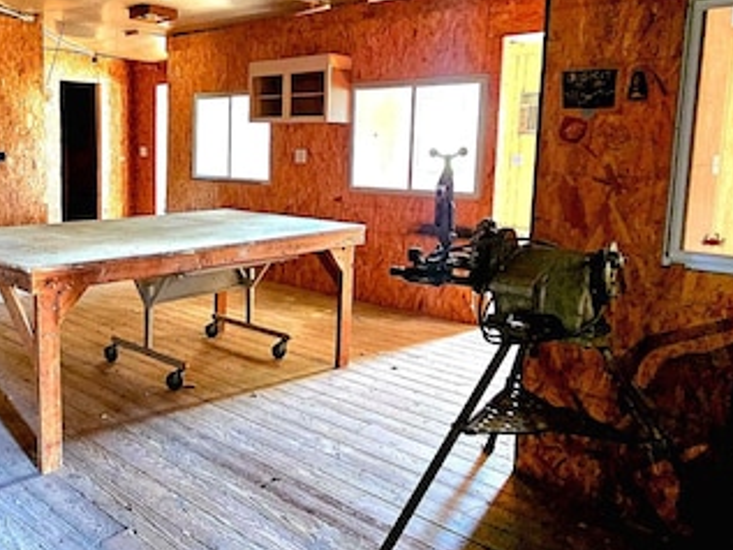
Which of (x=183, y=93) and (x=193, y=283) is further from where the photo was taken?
(x=183, y=93)

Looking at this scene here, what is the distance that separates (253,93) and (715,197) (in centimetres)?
469

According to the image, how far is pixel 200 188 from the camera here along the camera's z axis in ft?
23.4

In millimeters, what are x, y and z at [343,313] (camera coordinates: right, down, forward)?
(-171, 234, 4017)

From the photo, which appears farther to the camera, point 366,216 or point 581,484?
point 366,216

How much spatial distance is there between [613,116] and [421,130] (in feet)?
10.1

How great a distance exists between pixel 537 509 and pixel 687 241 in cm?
114

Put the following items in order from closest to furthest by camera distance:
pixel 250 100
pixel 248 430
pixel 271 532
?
1. pixel 271 532
2. pixel 248 430
3. pixel 250 100

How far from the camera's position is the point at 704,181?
93.7 inches

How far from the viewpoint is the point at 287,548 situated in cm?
218

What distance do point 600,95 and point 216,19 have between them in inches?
197

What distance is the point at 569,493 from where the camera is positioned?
268cm

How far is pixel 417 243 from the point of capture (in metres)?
5.52

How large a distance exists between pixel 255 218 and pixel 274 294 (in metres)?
1.77

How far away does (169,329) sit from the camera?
15.1ft

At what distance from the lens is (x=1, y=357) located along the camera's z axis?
379cm

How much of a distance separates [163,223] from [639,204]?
2.75m

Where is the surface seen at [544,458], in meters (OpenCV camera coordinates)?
(0.71, 0.75, 2.75)

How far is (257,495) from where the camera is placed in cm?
249

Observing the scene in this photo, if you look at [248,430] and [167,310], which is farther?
[167,310]

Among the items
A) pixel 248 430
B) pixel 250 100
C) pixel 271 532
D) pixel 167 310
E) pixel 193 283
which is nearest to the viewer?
pixel 271 532

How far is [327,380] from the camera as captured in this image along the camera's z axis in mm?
3809

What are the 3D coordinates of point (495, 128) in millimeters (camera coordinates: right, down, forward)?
(955, -1135, 4954)
